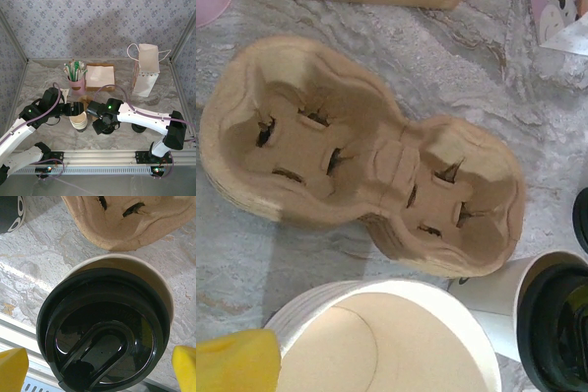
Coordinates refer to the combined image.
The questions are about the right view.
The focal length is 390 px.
Distance of the takeout coffee at pixel column 568, row 329 from the lens, in mm? Format: JSON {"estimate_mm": 226}
Compare the depth of pixel column 303, row 200 and pixel column 254, row 149; which is closer to the camera? Format: JSON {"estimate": "pixel column 303, row 200"}
What depth would a depth sensor at the camera report for pixel column 512, row 215, in mm? Format: JSON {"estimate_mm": 279}
I want to know how far pixel column 308, row 30 is from the camera. Give it in mm. Format: JSON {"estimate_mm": 337}
Which one is more in the foreground, pixel column 581, row 119 or pixel column 466, row 378? Format: JSON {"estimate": "pixel column 466, row 378"}
How far back from the lens is pixel column 344, row 51, in mm? Format: JSON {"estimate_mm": 346}
